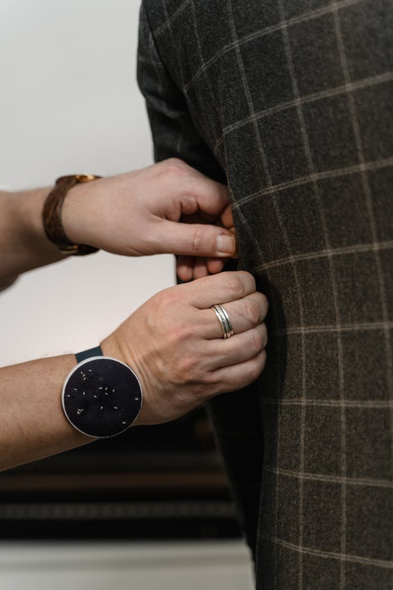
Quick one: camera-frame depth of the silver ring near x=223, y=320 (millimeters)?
Looks like 503 millimeters.
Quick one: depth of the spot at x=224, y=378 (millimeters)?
Looks like 512 millimeters.
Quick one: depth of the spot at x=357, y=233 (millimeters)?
Looks like 437 millimeters.
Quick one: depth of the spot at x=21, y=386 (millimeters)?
Looks like 523 millimeters.
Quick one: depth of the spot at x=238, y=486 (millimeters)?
Looks like 578 millimeters.
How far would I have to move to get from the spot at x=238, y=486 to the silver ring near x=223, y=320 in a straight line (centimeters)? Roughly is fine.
They're about 13 centimeters apart.
